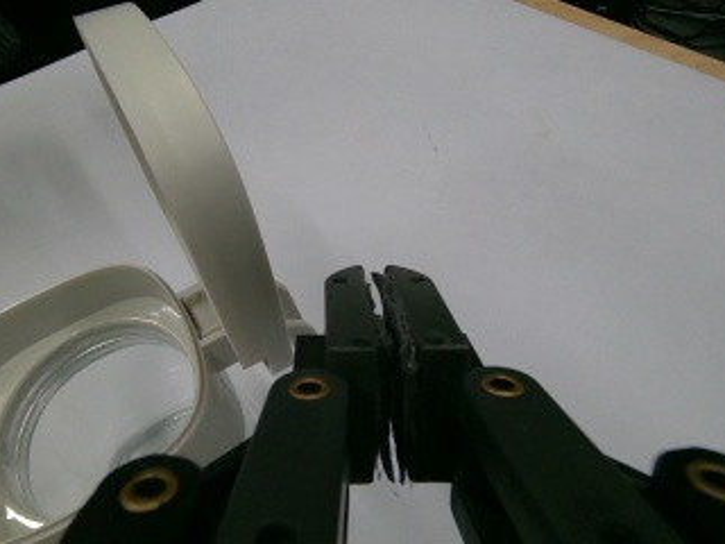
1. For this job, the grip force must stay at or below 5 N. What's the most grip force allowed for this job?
5 N
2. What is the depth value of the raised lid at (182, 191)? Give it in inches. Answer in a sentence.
In this image, the depth of the raised lid at (182, 191) is roughly 3.9 in.
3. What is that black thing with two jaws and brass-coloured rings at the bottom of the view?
A gripper
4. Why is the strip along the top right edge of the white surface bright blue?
It isn't blue; it's tan.
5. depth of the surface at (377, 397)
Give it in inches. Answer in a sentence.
Relative to the camera, the surface at (377, 397) sits at a depth of 3.1 in.
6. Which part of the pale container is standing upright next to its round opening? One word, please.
Lid
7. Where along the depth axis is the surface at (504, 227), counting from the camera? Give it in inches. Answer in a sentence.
The distance between the lens and the surface at (504, 227) is 11.5 in.
